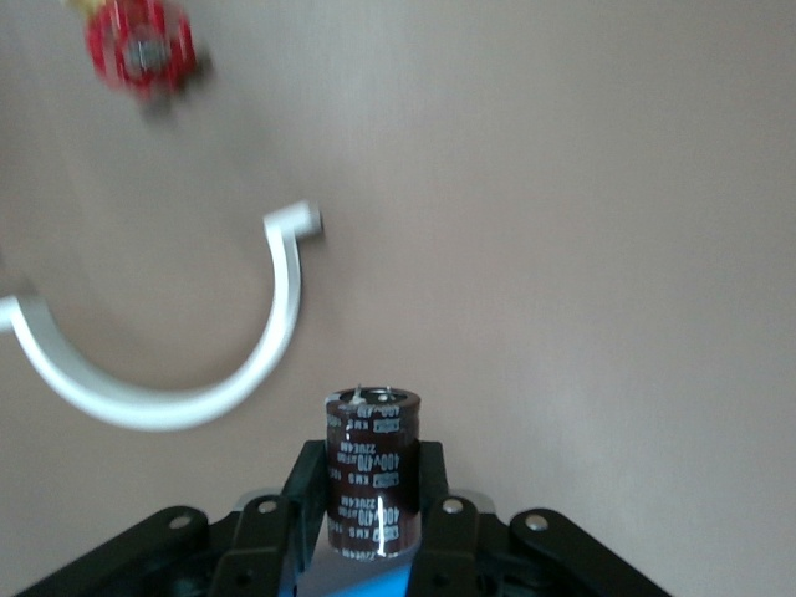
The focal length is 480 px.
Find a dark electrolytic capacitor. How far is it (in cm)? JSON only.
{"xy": [371, 422], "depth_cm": 13.4}
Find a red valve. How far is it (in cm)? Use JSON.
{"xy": [139, 42], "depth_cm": 23.0}
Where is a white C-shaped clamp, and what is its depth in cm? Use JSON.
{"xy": [120, 403], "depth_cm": 27.1}
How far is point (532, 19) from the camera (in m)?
0.259
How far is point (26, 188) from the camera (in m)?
0.279
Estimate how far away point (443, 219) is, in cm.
27.5
